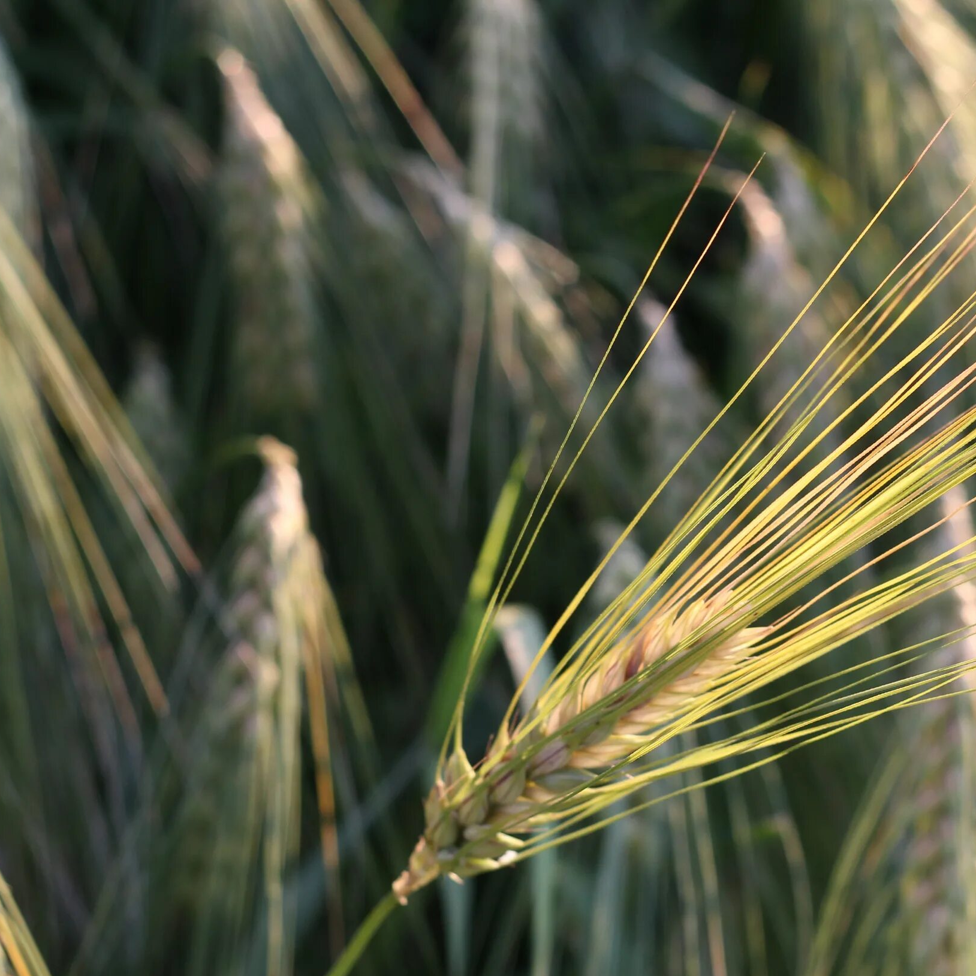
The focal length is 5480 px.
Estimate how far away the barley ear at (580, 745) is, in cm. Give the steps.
Edges: (393, 892), (735, 600)
Real size ≈ 8.1 cm
Size in pixels = √((735 - 393)² + (892 - 600)²) = 450 px
Depth = focal length · real size / size in pixels = 5480 · 8.1 / 450 = 98.6 cm
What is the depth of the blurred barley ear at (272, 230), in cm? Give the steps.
Edges: (242, 54), (249, 405)
Real size ≈ 7.6 cm
Size in pixels = √((249 - 242)² + (405 - 54)²) = 351 px
Depth = focal length · real size / size in pixels = 5480 · 7.6 / 351 = 118.7 cm
